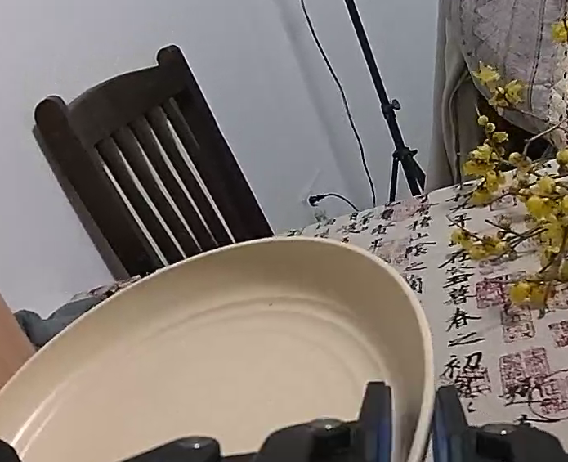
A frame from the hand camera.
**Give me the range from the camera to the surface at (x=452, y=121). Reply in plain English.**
Somewhere near 109.3 cm.

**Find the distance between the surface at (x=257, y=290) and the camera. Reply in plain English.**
Close to 22.5 cm.

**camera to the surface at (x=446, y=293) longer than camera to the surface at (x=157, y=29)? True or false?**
false

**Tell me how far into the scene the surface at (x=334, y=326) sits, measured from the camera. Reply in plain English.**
It's about 19.7 cm away.

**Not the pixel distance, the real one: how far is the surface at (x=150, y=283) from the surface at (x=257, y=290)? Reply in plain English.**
The distance is about 4.6 cm.

